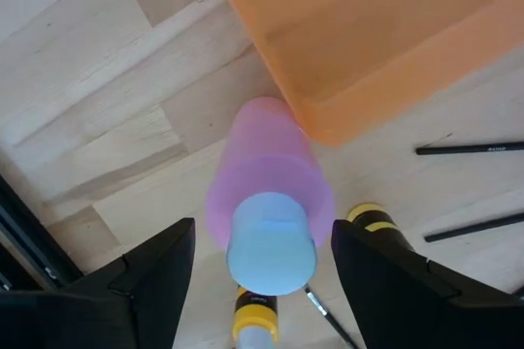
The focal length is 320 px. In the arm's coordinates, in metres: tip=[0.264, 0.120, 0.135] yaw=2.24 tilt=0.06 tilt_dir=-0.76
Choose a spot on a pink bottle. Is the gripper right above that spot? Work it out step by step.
Pink bottle: at (269, 198)
Spot straight below the gripper: (262, 232)
Gap right in the picture ≈ 0.002 m
Gap up in the picture ≈ 0.014 m
Picture right, in the arm's axes = (cos(yaw), sin(yaw)) = (cos(2.24), sin(2.24)) = (-0.620, 0.784)
Picture up, in the arm's axes = (-sin(yaw), cos(yaw)) = (-0.784, -0.620)
Move = gap right × picture right + gap up × picture up = 0.002 × (-0.620, 0.784) + 0.014 × (-0.784, -0.620) = (-0.012, -0.007) m
Target = tip + move = (0.264, 0.120) + (-0.012, -0.007) = (0.252, 0.113) m
Distance to move = √((-0.012)² + (-0.007)²) = 0.014 m
Lined up (within 0.02 m)? 0.014 < 0.02, so yes
